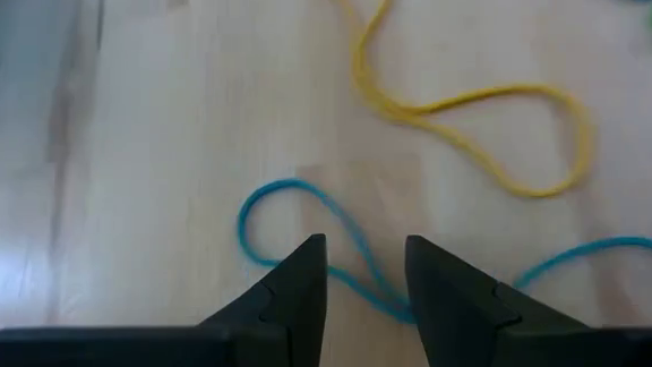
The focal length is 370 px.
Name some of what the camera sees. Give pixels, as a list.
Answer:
- blue band (290, 184)
- yellow band (479, 114)

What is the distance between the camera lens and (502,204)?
0.115 metres

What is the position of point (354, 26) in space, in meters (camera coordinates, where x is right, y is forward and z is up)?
(0.011, 0.140, 0.060)

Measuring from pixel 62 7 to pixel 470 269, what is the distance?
211mm

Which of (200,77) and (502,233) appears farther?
(200,77)

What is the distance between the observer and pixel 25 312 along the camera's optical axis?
0.466ft

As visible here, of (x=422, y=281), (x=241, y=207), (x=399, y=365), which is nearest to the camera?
(x=422, y=281)

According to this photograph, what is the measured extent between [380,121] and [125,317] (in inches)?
4.57

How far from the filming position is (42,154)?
0.520 feet

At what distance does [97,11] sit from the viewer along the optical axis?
0.561 feet

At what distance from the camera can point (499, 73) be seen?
0.408ft

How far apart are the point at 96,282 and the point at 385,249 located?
0.109 m

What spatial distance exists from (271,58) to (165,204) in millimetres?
70

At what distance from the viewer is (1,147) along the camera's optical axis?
6.46 inches

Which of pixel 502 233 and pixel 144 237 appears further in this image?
pixel 144 237

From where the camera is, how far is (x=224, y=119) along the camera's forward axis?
0.470 feet

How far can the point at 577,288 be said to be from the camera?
0.344 feet

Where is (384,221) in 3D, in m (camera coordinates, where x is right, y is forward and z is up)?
(0.019, 0.121, -0.013)
